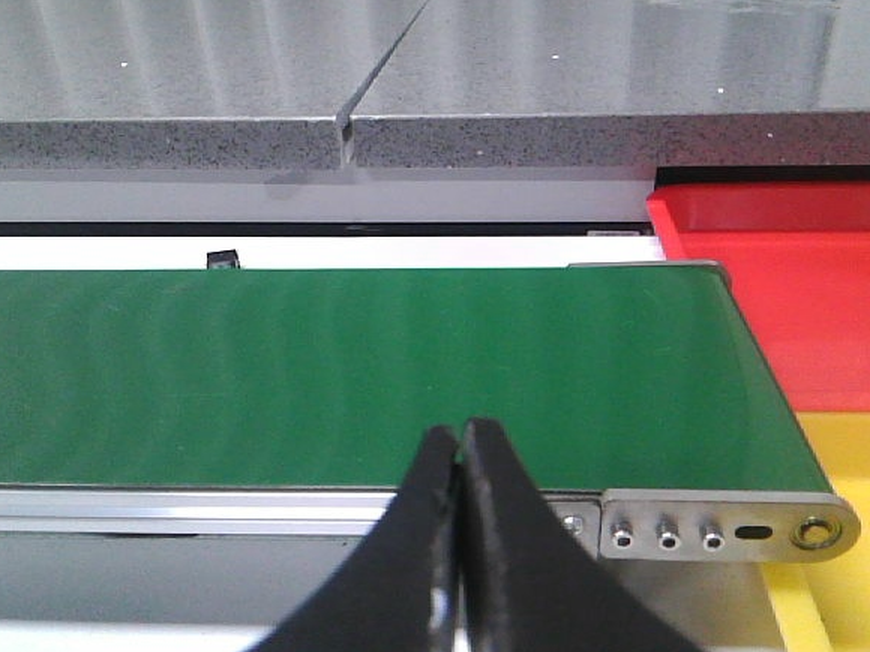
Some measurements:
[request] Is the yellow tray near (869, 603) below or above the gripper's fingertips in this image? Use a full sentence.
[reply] The yellow tray near (869, 603) appears below the gripper's fingertips in the image.
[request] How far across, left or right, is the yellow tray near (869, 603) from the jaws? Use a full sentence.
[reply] The left/right gap between the gripper fingers and the yellow tray near (869, 603) measures 14.9 cm to the right.
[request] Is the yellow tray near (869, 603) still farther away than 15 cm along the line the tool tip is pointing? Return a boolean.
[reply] False
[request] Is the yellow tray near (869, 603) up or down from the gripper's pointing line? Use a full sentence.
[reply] For pointing at the yellow tray near (869, 603), the required vertical shift in the end effector's frame is down.
